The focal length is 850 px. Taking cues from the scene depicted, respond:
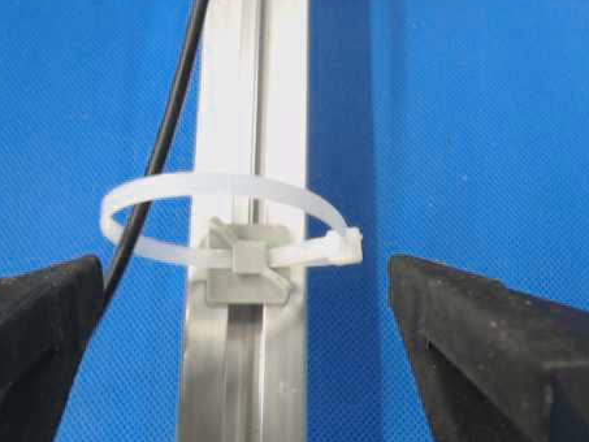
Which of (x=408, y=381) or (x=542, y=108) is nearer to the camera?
(x=408, y=381)

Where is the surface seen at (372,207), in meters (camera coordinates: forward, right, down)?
(0.246, 0.023, -0.004)

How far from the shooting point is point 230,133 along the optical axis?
0.718 feet

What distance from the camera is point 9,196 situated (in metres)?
0.24

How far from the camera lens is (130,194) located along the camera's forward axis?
156 mm

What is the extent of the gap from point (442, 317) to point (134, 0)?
7.07 inches

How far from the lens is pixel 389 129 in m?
0.26

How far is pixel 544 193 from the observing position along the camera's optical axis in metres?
0.25

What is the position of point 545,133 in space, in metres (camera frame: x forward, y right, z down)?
(0.262, 0.076, -0.027)

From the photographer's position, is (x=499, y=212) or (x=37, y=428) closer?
(x=37, y=428)

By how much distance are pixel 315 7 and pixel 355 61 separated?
2.4 centimetres

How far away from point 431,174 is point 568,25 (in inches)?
2.96

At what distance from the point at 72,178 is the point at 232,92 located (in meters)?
0.06

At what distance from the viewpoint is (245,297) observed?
0.648 feet

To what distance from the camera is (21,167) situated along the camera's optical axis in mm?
243

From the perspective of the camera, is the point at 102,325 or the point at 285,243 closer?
the point at 285,243

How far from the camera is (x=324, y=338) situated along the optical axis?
0.23 metres

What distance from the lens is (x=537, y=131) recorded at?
262 mm

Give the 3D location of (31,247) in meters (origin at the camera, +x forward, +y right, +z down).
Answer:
(0.232, -0.073, 0.007)

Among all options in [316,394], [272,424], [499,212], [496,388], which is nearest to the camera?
[496,388]

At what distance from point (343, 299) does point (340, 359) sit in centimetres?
1.7

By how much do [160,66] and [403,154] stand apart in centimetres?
8.0

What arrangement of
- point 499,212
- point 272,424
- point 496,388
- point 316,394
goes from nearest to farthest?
1. point 496,388
2. point 272,424
3. point 316,394
4. point 499,212
